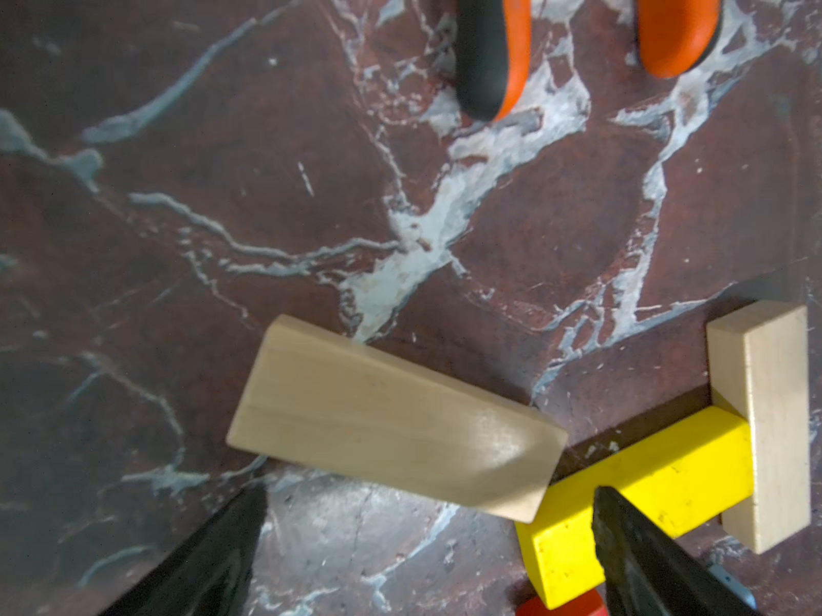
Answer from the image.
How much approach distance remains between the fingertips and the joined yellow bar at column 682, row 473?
0.8 in
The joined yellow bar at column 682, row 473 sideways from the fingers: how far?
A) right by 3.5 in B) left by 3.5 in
A
